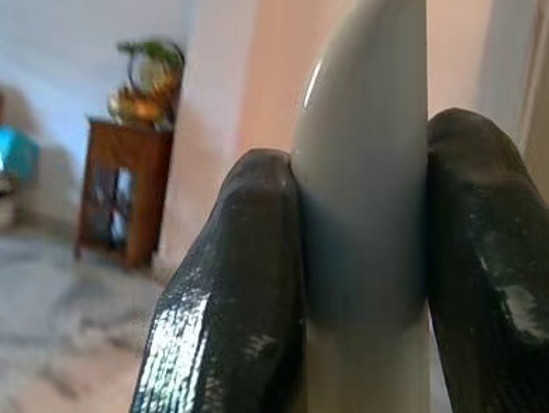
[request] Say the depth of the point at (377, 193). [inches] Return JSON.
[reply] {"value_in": 3.1}
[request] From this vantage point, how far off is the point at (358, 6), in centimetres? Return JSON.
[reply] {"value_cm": 7.5}
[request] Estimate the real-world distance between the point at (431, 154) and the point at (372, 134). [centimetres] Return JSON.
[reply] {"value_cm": 1.1}
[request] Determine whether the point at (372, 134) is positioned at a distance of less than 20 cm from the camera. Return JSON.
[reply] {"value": true}
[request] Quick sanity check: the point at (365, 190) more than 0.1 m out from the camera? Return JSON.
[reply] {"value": false}
